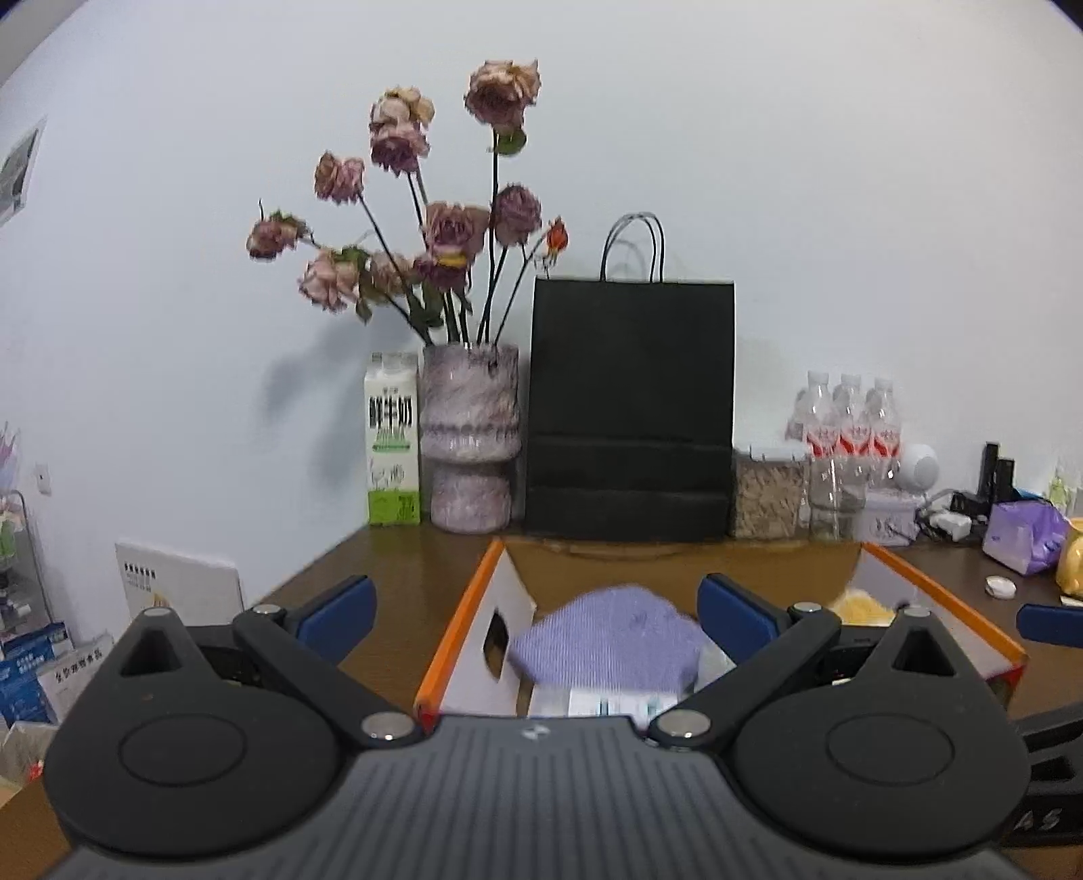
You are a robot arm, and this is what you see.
closer: the black paper bag or the cardboard box seen at 524,579: The cardboard box.
the milk carton maximum length: 0.24 m.
distance between the milk carton seen at 392,374 and the cardboard box seen at 524,579: 0.38 m.
